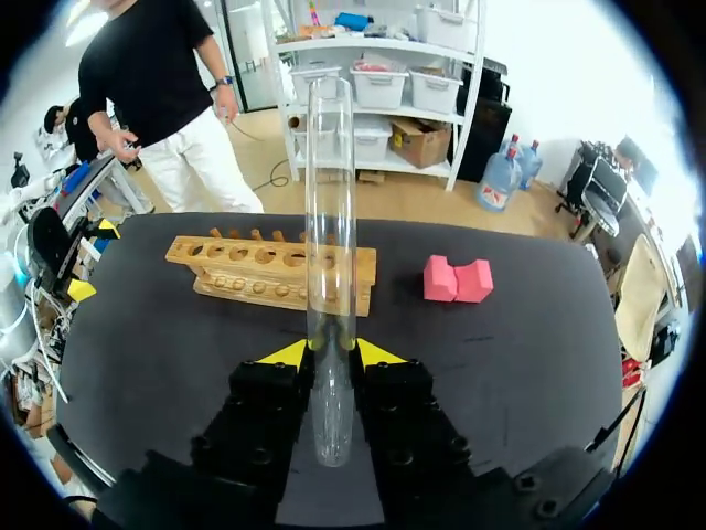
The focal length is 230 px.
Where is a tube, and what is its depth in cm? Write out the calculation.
Location: (329, 126)
Opposite edges: (308, 272), (354, 272)
Span in the image = 354 - 308 = 46 px
Physical span: about 1.9 cm
Distance = focal length * physical span / span in the image = 230 * 1.9 / 46 = 9.5 cm
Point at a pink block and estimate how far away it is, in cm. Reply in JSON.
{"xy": [474, 276], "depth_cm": 24.9}
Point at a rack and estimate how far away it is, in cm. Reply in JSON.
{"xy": [393, 165], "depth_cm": 144.5}
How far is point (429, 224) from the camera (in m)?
0.342
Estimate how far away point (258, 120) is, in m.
2.537
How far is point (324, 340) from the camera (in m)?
0.092
